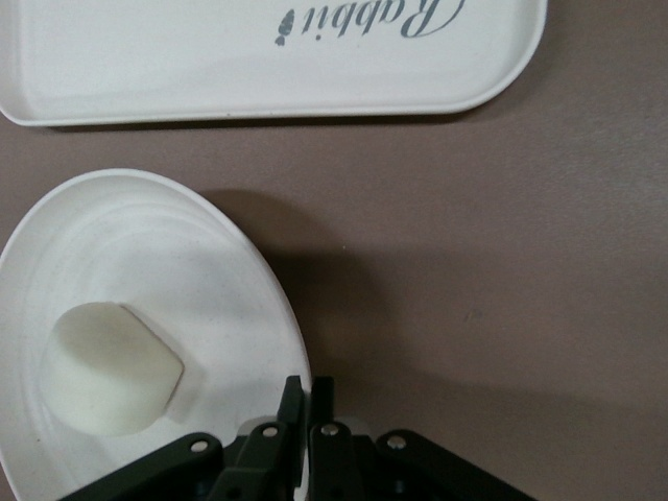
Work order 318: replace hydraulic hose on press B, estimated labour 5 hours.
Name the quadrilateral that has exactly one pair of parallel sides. A trapezoid (trapezium)
Guess how far the surface at (411, 459) is from the lens. In millimeters, please. No need to be exact. Answer in JSON. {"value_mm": 101}
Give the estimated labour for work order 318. The estimated labour is 5 hours.
the surface at (179, 334) further than 80 millimeters from cam
Answer in JSON. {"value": true}
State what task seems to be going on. A robot gripper seems to be picking up or placing a pale, rounded object on a round white dish.
From where this photo was taken, how far away is the plate @ (158, 240)? In millimeters, please. No need to be exact. Answer in JSON. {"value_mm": 193}
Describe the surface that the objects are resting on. They are resting on a plain, brownish-grey flat surface.
I'm wondering how far the surface at (411, 459) is from the surface at (179, 334). In millimeters, please. No need to be exact. Answer in JSON. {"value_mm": 140}
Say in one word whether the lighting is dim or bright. Dim
